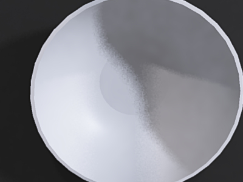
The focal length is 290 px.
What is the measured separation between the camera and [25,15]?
0.906ft

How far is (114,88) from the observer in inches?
11.62

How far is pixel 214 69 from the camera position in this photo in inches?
10.24

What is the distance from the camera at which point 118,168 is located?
0.932 feet

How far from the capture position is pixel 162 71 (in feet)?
0.949

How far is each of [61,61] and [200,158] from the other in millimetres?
155

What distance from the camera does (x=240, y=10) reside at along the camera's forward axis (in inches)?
10.79

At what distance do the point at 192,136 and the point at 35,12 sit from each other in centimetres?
19.3

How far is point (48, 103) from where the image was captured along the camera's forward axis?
26.1 cm

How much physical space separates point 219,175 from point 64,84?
0.673ft

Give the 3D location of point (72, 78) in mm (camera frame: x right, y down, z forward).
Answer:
(-47, -12, 279)

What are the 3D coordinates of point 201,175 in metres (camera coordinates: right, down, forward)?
(0.092, 0.097, 0.333)

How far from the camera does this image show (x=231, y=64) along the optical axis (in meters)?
0.237

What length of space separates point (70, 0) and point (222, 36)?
14.2 centimetres

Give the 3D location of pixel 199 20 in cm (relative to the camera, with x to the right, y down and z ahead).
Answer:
(6.2, -5.6, 22.9)

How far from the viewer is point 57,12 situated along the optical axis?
27.5 centimetres
